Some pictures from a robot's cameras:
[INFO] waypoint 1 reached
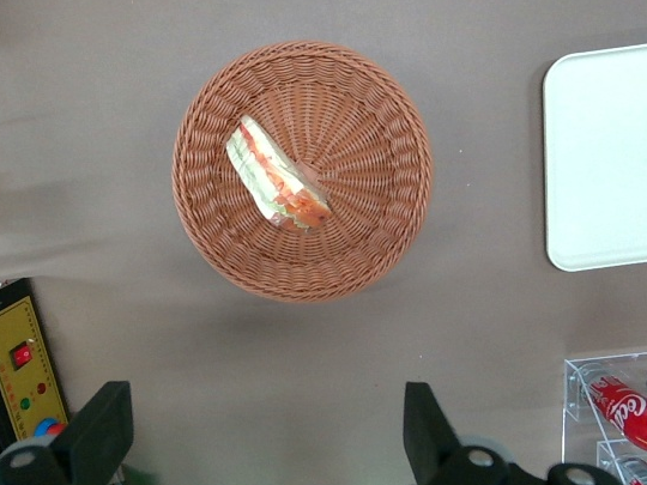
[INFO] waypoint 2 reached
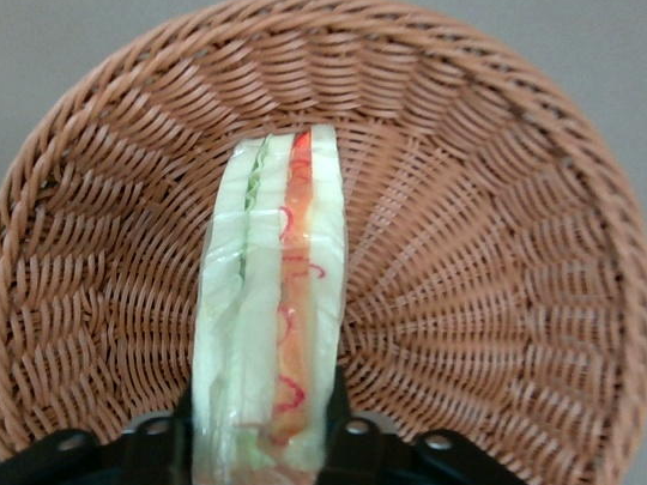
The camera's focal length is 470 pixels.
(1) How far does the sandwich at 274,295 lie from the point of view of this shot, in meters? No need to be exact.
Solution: 0.14 m.
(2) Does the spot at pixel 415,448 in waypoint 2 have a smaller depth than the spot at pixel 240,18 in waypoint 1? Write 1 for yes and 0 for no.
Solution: 1
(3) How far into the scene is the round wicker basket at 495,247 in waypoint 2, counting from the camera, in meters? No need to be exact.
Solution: 0.24 m.
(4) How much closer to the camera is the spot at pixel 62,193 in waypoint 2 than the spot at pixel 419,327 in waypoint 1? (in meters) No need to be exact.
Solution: 0.43 m.
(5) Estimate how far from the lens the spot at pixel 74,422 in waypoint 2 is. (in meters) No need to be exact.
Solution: 0.22 m.
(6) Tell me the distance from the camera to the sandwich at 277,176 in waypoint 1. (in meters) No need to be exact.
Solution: 0.50 m.
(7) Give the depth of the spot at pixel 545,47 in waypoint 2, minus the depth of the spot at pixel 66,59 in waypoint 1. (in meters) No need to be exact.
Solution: -0.30 m.
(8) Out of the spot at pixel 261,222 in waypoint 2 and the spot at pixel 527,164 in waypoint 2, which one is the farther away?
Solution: The spot at pixel 527,164 in waypoint 2.
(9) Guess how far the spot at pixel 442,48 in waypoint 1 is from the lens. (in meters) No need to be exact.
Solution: 0.55 m.
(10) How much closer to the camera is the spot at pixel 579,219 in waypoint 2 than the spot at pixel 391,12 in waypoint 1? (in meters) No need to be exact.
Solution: 0.34 m.
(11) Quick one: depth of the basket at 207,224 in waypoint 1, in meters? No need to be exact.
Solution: 0.55 m.
